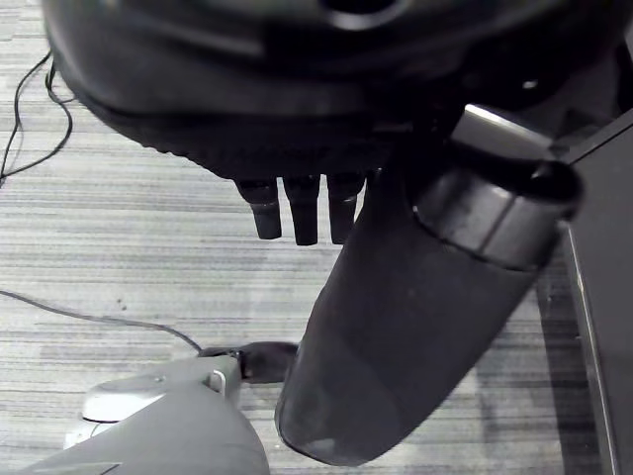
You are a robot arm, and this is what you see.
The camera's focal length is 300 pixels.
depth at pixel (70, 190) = 60 cm
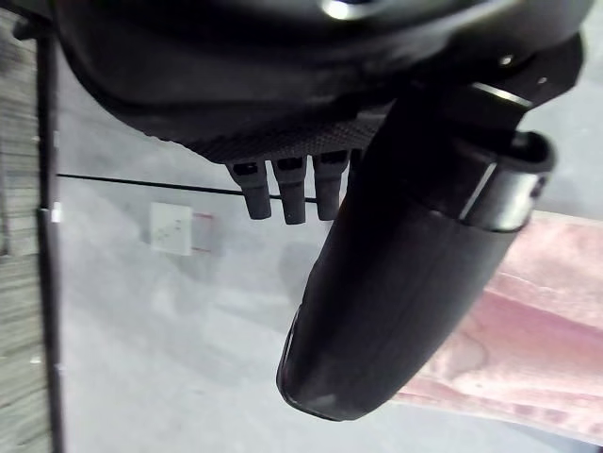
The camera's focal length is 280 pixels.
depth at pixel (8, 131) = 47 cm
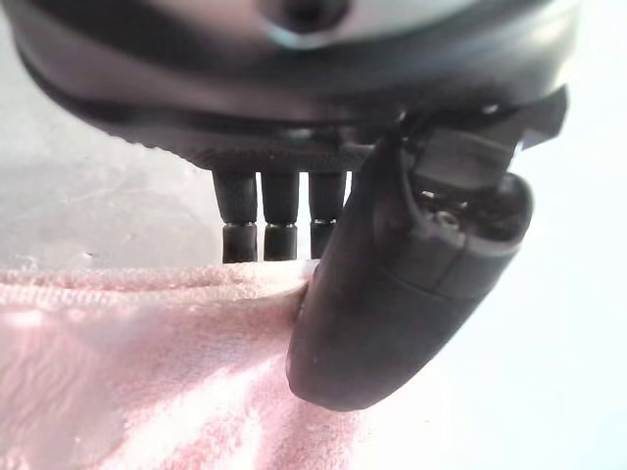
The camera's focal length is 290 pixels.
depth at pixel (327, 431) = 11 cm
